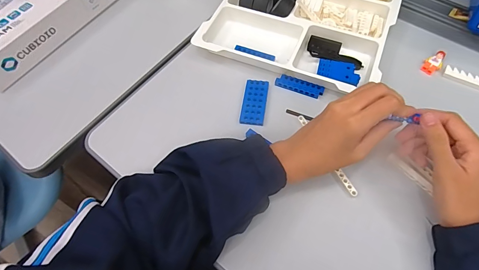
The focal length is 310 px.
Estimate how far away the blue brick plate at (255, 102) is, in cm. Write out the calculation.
Edge pixels: (258, 80), (251, 125)
Actual span ~ 6.2 cm
Apparent span = sqrt((258 - 251)**2 + (125 - 80)**2) = 46 px
Depth = focal length * actual span / apparent span = 310 * 6.2 / 46 = 41.8 cm
